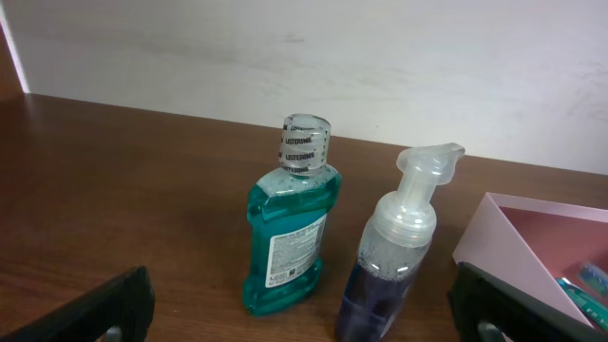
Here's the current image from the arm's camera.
the spot at (177,294) distance from lens: 27.3 cm
camera depth of the spot at (153,54): 56.4 cm
the spot at (545,87) z-depth: 56.1 cm
the spot at (132,298) distance from lens: 8.4 cm
